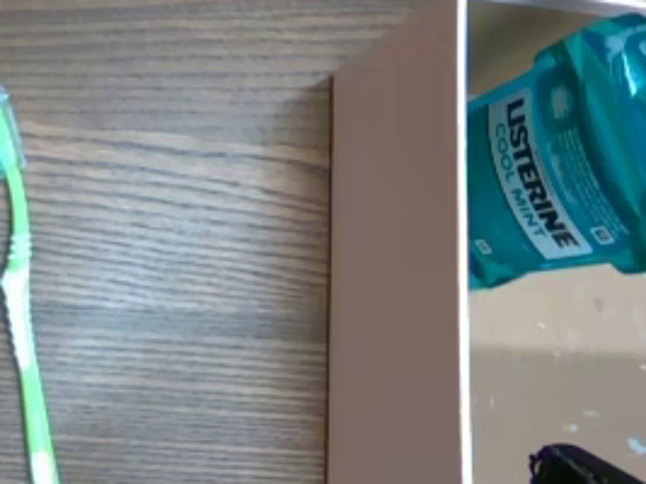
If I'm looking through this camera, how far away is pixel [182, 68]? Answer in cm. Answer in a sentence. Answer: It's roughly 32.8 cm from the lens.
In this picture, how far from the camera is pixel [180, 32]? Answer in cm. Tell me briefly. Answer: About 33.0 cm.
Is pixel [226, 182] less than 48 cm away from where the picture was taken? Answer: yes
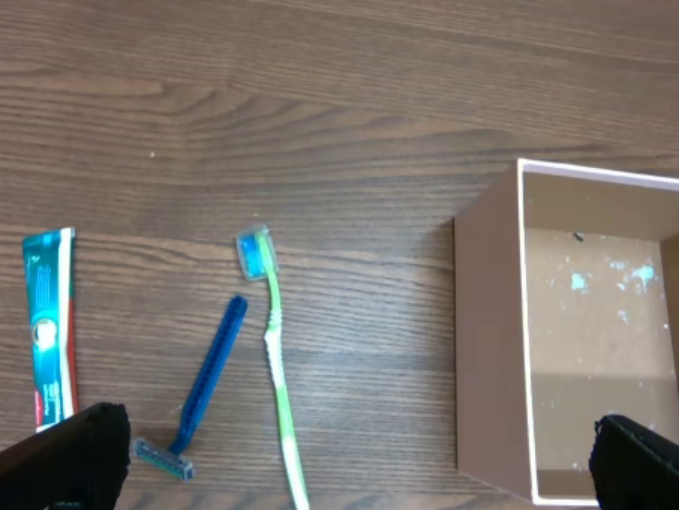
If I'm looking through this camera, how far away is pixel [68, 498]? Answer in cm. Answer in a sentence. Answer: It's roughly 8.1 cm from the lens.
In this picture, how far from the camera is pixel [625, 15]? Answer in cm. Tell me briefly. Answer: About 46.2 cm.
Is pixel [278, 252] less than 18 cm away from where the picture was taken? Answer: no
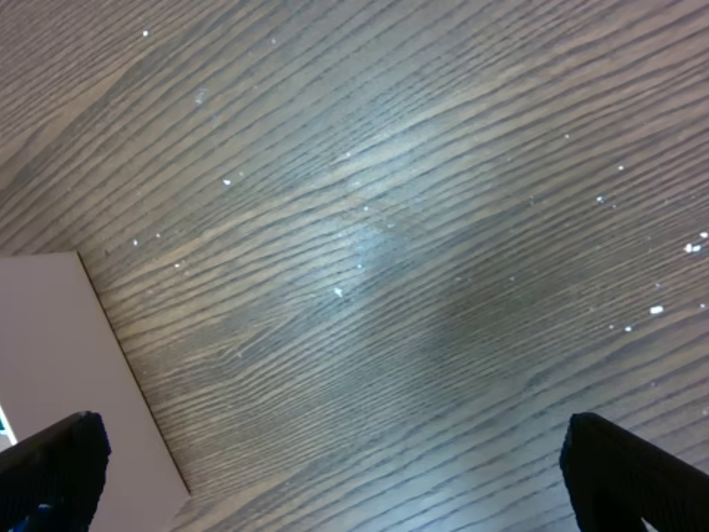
If I'm looking through this camera, how far away is pixel [687, 104]? Answer in cm. Answer in a sentence. Answer: It's roughly 26.4 cm from the lens.
In this picture, how far from the camera is pixel [333, 235]? Answer in cm. Tell me briefly. Answer: About 29.5 cm.
Is pixel [284, 132] less than 20 cm away from where the picture was taken? Answer: no
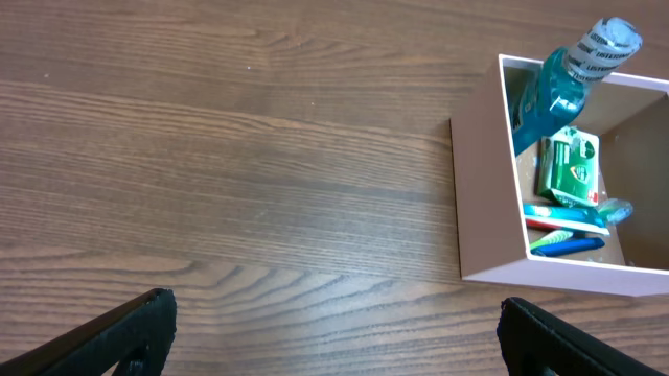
If I'm looking through this camera, how far away is pixel [471, 19]? Answer in cm. Answer in a sentence. Answer: It's roughly 46.7 cm from the lens.
In this picture, how far from the camera is pixel [29, 238]? Answer in cm. Tell me briefly. Answer: About 28.9 cm.
Is pixel [216, 18] less than 60 cm away from where the picture was taken? Answer: yes
